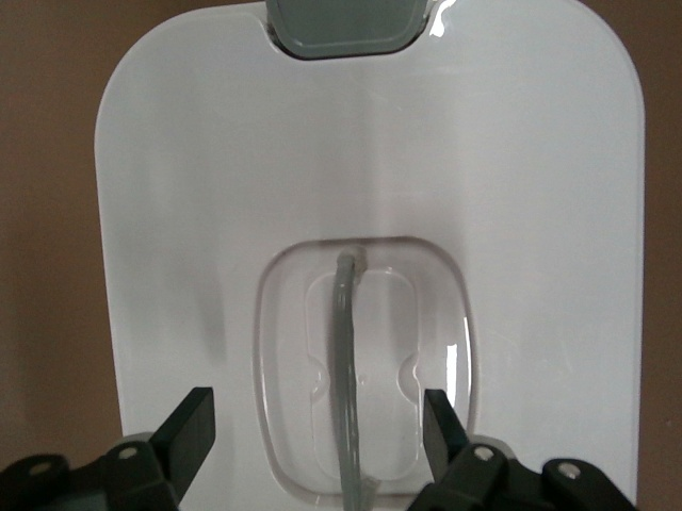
Along the viewing direction, how far away is the grey handle bar @ <346, 342> (m)?
=> 0.181m
wrist cam: the grey handle bar @ <346, 342> above or below the jaws' center line, how far
Answer in m.
=> up: 0.025m
Is the grey handle bar @ <346, 342> right of the gripper or left of it?
=> right
